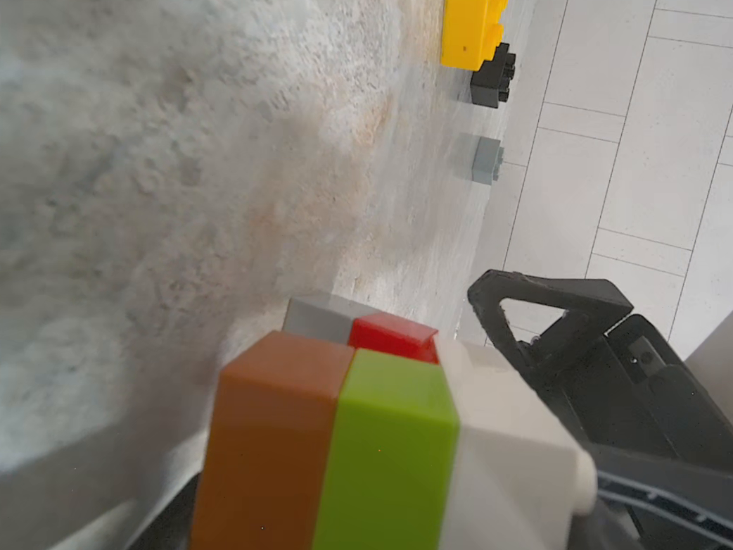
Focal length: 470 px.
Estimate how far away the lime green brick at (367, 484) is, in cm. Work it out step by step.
Actual size: about 1.7 cm
Edges: (324, 477), (446, 499)
Size in pixels = sqrt((446 - 324)^2 + (499 - 477)^2) = 124 px
Depth = focal length * actual size / size in pixels = 470 * 1.7 / 124 = 6.4 cm
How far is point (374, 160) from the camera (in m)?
0.158
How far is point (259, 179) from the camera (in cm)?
9.6
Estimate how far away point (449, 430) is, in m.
0.067
